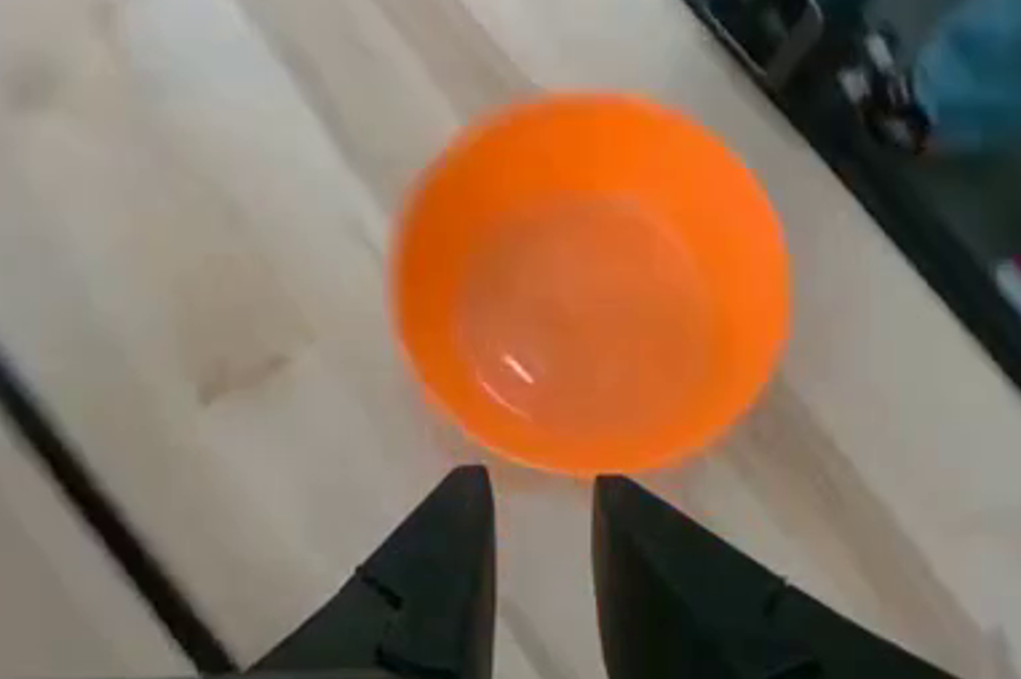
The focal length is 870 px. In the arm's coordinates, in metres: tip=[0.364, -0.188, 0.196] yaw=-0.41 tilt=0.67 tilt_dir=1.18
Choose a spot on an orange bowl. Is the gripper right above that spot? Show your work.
Orange bowl: pixel (592, 279)
Spot straight below the gripper: (518, 594)
Offset right in the image ≈ 0.029 m
Offset up in the image ≈ 0.111 m
Image right, in the arm's axes = (cos(yaw), sin(yaw)) = (cos(-0.41), sin(-0.41)) = (0.917, -0.399)
Image up, in the arm's axes = (-sin(yaw), cos(yaw)) = (0.399, 0.917)
Move = offset right × image right + offset up × image up = 0.029 × (0.917, -0.399) + 0.111 × (0.399, 0.917) = (0.071, 0.090) m
New position = tip + move = (0.364, -0.188) + (0.071, 0.090) = (0.435, -0.098) m
Distance to move = √(0.071² + 0.090²) = 0.115 m
Lined up (within 0.02 m)? 0.115 ≥ 0.02, so no
